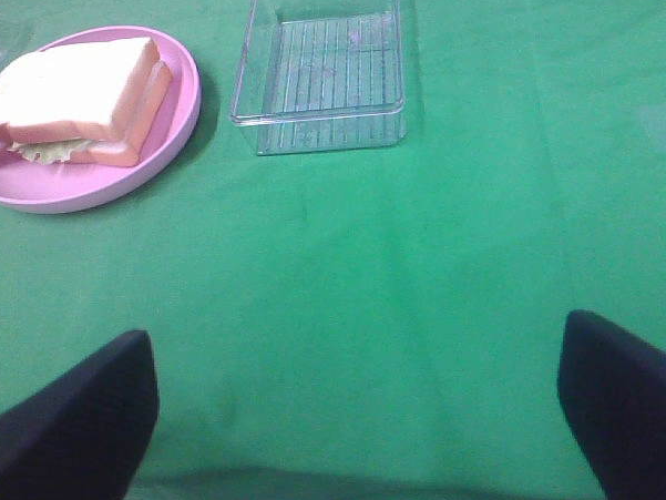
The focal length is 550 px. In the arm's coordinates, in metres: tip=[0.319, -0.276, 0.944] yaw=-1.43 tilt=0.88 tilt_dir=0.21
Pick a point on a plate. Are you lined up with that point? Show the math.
Plate: at (30, 186)
Going straight down, the gripper lands at: (365, 463)
Error right in the image ≈ -0.265 m
Error up in the image ≈ 0.209 m
Image right, in the arm's axes = (cos(yaw), sin(yaw)) = (cos(-1.43), sin(-1.43)) = (0.140, -0.990)
Image up, in the arm's axes = (-sin(yaw), cos(yaw)) = (0.990, 0.140)
Move = error right × image right + error up × image up = -0.265 × (0.140, -0.990) + 0.209 × (0.990, 0.140) = (0.170, 0.292) m
New position = tip + move = (0.319, -0.276) + (0.170, 0.292) = (0.489, 0.016) m
Distance to move = √(0.170² + 0.292²) = 0.338 m
Lined up (within 0.02 m)? 0.338 ≥ 0.02, so no
